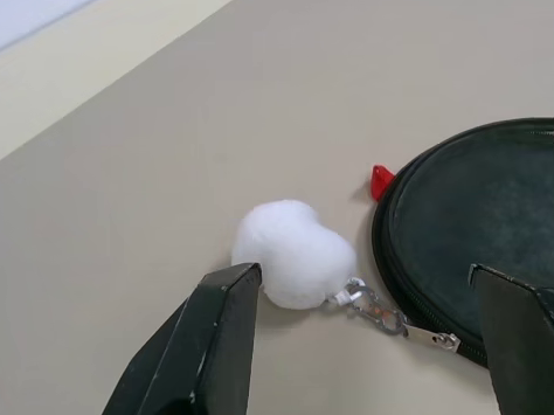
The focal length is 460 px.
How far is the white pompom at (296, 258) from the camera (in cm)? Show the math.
Physical size ≈ 5.0 cm
Endpoints: (249, 214), (333, 293)
Apparent size = √((333 - 249)² + (293 - 214)²) = 115 px
Depth = focal length · physical size / apparent size = 460 · 5.0 / 115 = 20.0 cm
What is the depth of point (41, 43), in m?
0.482
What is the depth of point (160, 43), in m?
0.441
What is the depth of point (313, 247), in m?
0.193
